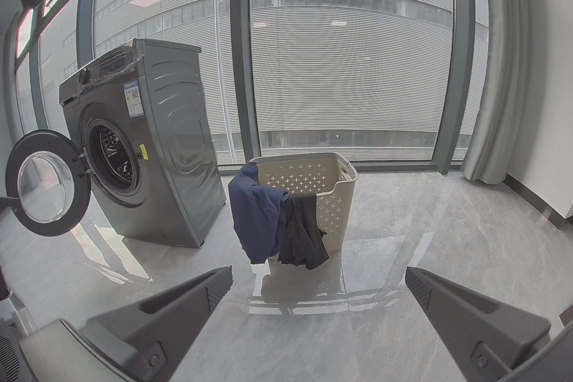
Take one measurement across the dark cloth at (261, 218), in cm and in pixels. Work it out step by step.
Actual size ~ 31.9 cm
Endpoints: (253, 162), (268, 257)
Apparent size = sqrt((268 - 253)**2 + (257 - 162)**2) = 96 px
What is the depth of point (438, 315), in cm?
6.5
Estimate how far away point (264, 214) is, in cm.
51.1
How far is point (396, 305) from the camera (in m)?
0.528
